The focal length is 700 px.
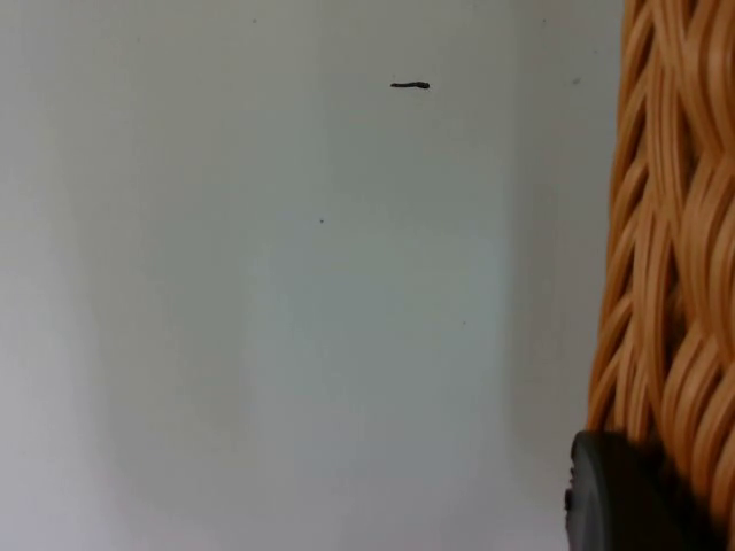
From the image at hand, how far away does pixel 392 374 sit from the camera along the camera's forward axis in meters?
0.275

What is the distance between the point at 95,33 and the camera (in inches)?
8.33

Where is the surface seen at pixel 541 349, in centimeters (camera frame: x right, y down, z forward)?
(7.1, 2.6, 29.6)

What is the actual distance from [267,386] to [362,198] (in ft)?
0.254

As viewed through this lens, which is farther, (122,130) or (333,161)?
(333,161)

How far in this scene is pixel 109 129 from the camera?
0.219m

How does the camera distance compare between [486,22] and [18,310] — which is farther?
[486,22]

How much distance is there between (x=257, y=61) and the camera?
22.9cm

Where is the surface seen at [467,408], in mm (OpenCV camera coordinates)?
(40, 50, 291)

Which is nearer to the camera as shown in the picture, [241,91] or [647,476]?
[647,476]

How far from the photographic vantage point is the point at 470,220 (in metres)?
0.268

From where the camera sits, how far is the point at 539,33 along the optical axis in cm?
25.7

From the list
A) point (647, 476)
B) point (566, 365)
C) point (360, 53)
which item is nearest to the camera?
point (647, 476)

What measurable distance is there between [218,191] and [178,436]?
0.293 ft

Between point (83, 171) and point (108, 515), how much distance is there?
4.78 inches

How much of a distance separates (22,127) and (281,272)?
9.2 centimetres

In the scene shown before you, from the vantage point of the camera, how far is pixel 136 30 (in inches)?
8.46

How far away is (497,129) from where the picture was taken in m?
0.262

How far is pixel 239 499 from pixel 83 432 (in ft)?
0.206

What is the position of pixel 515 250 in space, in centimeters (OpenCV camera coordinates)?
(5.6, -1.5, 27.8)

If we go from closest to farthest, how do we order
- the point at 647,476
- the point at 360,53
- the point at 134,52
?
the point at 647,476 < the point at 134,52 < the point at 360,53

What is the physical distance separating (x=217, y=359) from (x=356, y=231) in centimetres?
6.8

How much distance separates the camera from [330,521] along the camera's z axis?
28.3 centimetres
